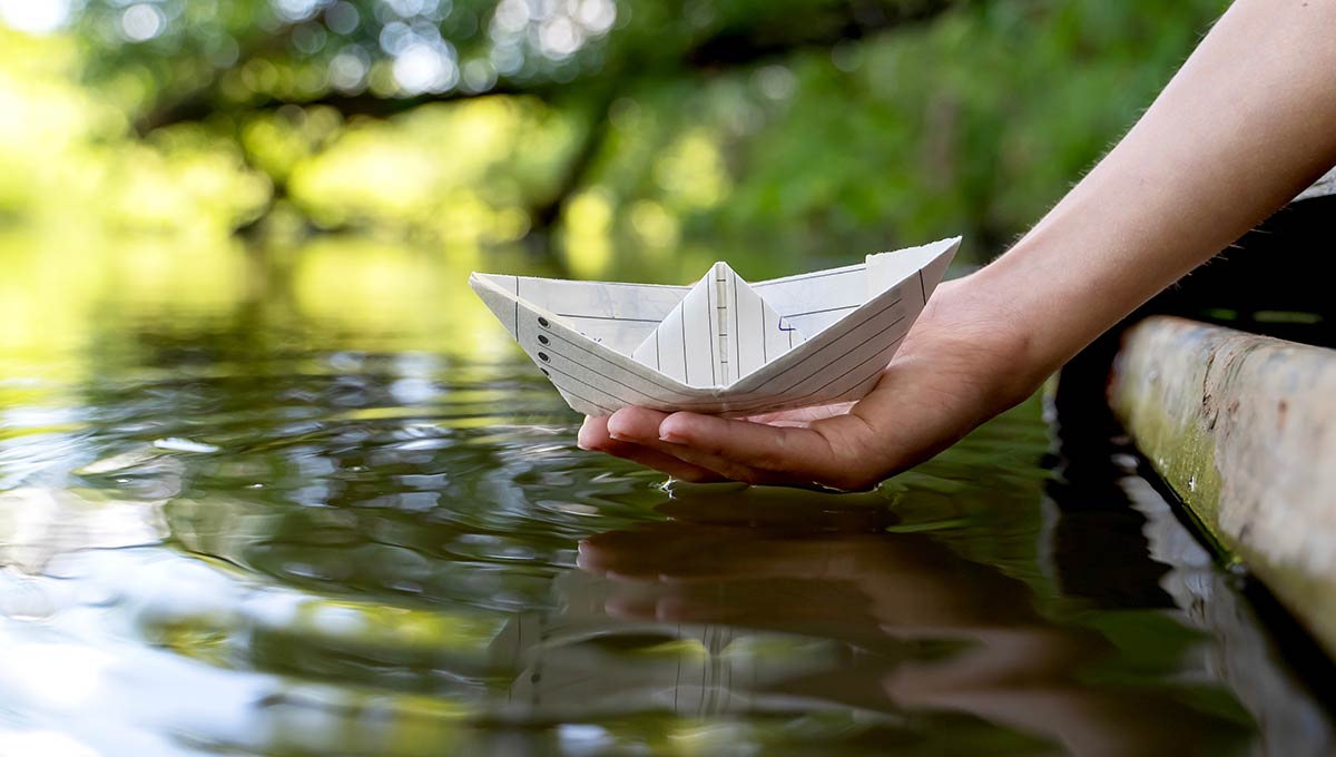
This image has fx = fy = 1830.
Tell me how much more distant the paper boat at (717, 333) is than point (1326, 482). [cm] Digits only.
17.9
How far do you reckon the paper boat at (717, 333) is from point (597, 300), in cm? Digits only.
5.1
Distance from point (1326, 482) to point (860, 461), in cm? Digits only.
18.3
Point (1070, 226): less than 100 cm from camera? Reply YES or NO.
YES
depth of point (860, 461)
[cm] Digits only.
63.3
How far away does point (597, 300) sit from the point where this was shot, in cm? Digits only.
68.5
